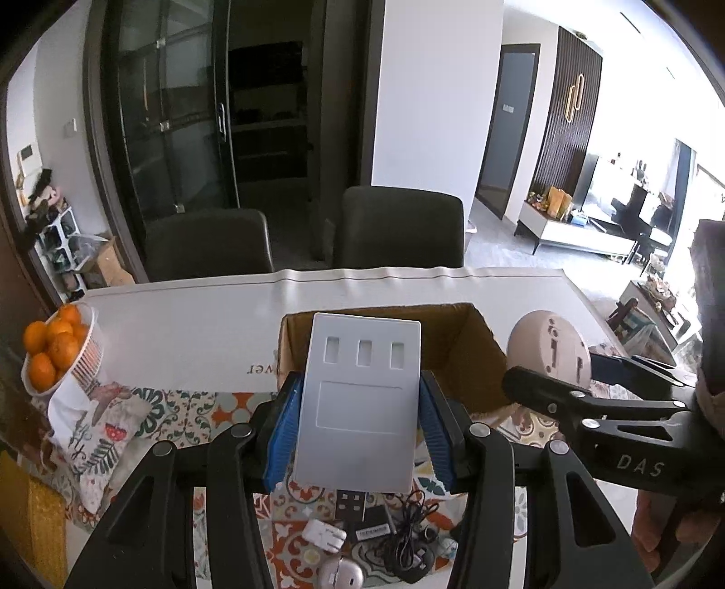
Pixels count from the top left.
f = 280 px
The flat grey plate at (360, 403) and the spot at (434, 124) sit about 140.7cm from each other.
The spot at (190, 103) and the spot at (251, 332) sit about 133.1cm from each other.
The spot at (405, 168) and the spot at (577, 159) sit about 225.3cm from each other.
The spot at (434, 354) and the spot at (575, 188) sit about 310.2cm from each other.
The camera's distance to the flat grey plate at (360, 403) comes out to 10.7cm.
